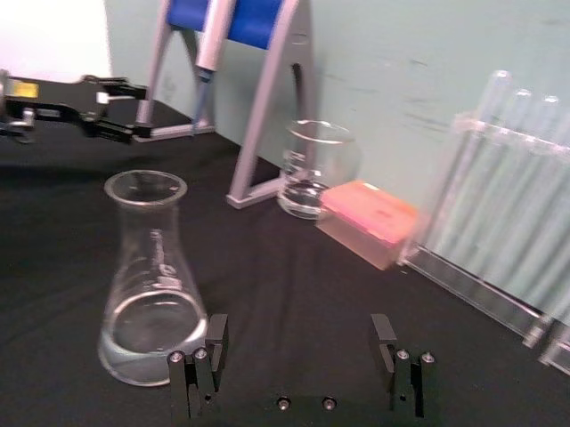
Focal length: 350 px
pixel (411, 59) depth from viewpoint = 0.42 m
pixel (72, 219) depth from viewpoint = 0.41 m
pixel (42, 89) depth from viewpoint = 0.39 m
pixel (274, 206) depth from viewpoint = 0.51 m
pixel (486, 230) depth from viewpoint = 0.41 m
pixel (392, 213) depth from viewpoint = 0.44 m
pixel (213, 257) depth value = 0.39 m
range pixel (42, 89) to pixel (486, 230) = 0.53 m
